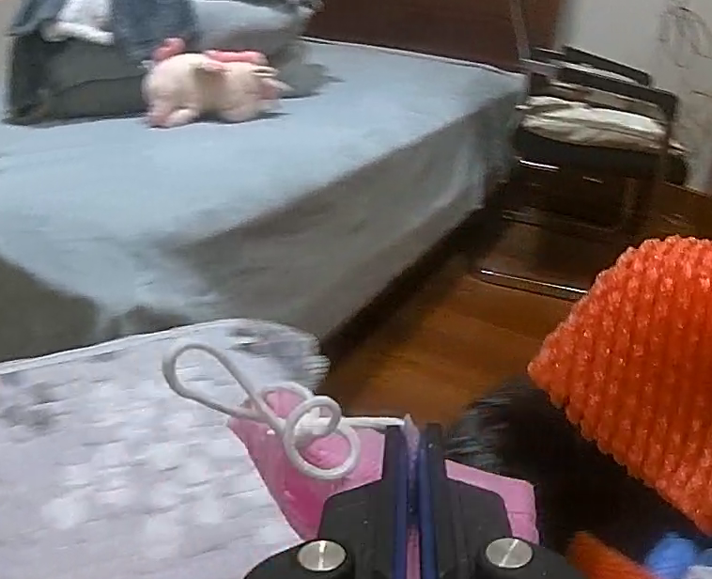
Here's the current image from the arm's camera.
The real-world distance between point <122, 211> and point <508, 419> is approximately 59.2 centimeters.
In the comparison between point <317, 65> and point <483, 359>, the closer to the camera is point <483, 359>.
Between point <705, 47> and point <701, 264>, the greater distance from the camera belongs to point <705, 47>.
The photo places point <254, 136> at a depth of 105.6 centimeters.
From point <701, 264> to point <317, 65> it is 185.8 centimeters.
